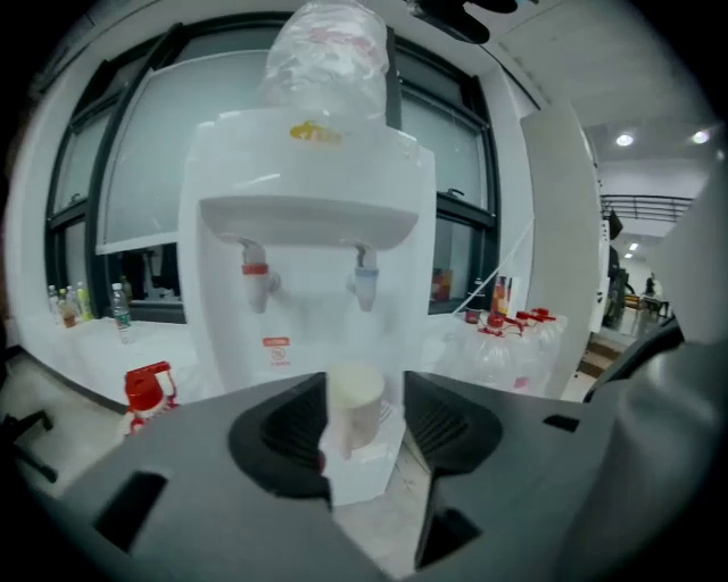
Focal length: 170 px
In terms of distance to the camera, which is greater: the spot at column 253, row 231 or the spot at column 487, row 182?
The spot at column 487, row 182.

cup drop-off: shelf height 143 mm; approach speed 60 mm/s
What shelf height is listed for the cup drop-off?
143 mm

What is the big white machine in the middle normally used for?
Dispensing drinking water

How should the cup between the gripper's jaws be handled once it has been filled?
Keep it upright and grip it gently so it doesn't spill or get crushed.

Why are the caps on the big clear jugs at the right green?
They aren't green; they're red.

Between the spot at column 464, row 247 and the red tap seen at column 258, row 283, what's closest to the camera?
The red tap seen at column 258, row 283.

